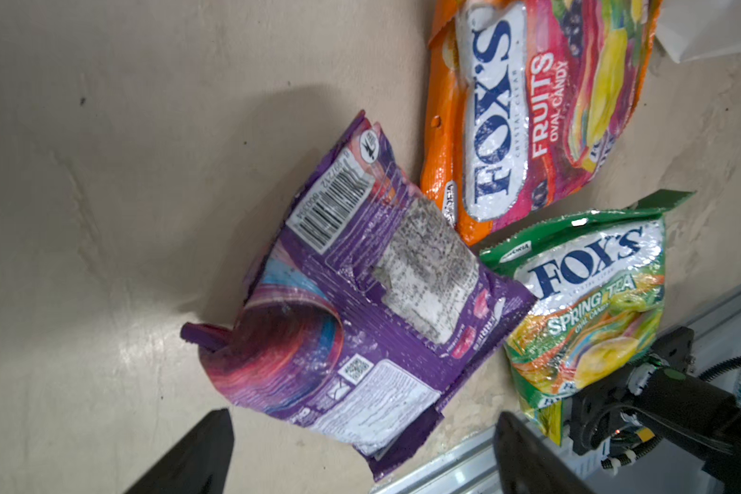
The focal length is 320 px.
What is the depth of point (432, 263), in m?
0.145
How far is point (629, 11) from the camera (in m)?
0.157
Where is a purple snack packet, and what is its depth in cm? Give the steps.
Location: (376, 313)
Opposite edges: (276, 417), (442, 216)
Size in pixels = sqrt((442 - 276)^2 + (417 - 216)^2) = 261 px
Physical size ≈ 11.1 cm
Depth = focal length * physical size / size in pixels = 320 * 11.1 / 261 = 13.6 cm
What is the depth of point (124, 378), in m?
0.135
